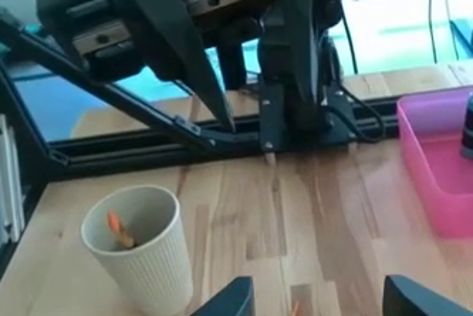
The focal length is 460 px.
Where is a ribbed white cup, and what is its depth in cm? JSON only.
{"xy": [144, 248], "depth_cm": 35.9}
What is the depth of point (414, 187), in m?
0.532
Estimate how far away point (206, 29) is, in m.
0.247
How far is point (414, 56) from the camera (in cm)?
244.8
